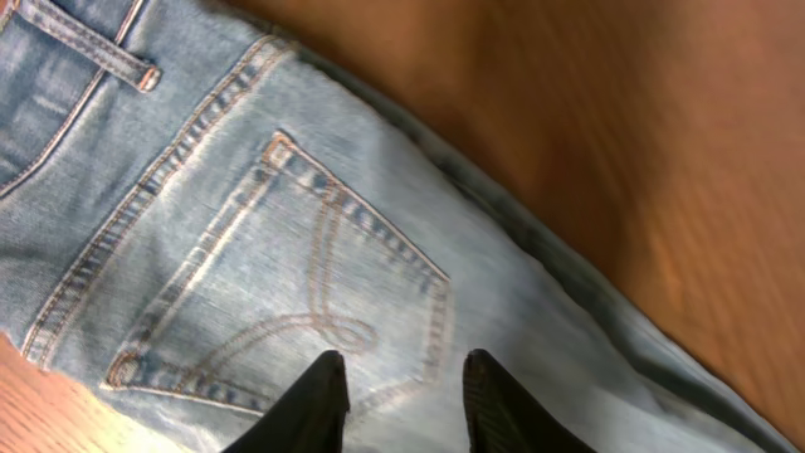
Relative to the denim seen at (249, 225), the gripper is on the right.
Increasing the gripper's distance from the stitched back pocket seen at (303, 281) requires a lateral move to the right.
